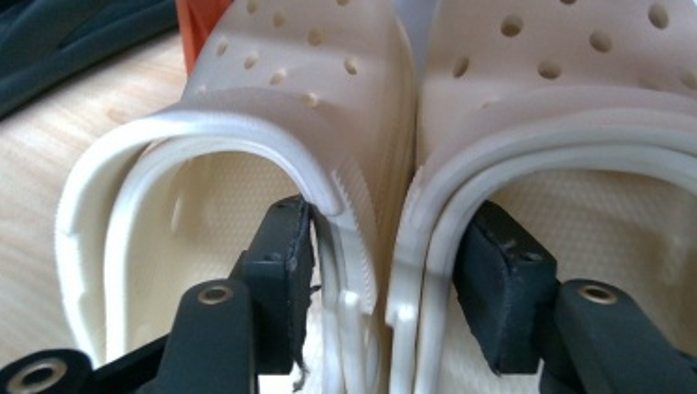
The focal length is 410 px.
Query: Looking from the camera, how much further away is the black sandal at (47, 38) than point (23, 348)?
Result: 73 mm.
Query: What is the depth value of point (679, 320)?
Result: 101 mm.
Query: Work out how much farther point (17, 295) lies from the camera than point (333, 189) does.
Result: 144 mm.
Query: Is it more than 200 mm from the camera to point (428, 112)? Yes or no?
Result: No.
Query: what is distance of point (122, 75) to the camera
Result: 293 mm.
Query: Kindly provide the distance between the black sandal at (47, 38) and point (679, 320).
Result: 376 mm.
Query: What's the depth of point (402, 366) in this frame?
Result: 93 mm.
